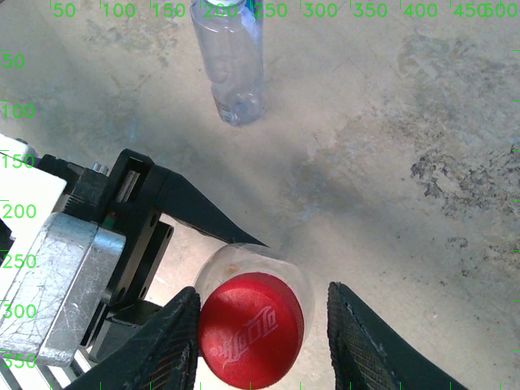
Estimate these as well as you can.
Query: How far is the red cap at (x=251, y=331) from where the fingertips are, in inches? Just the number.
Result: 0.4
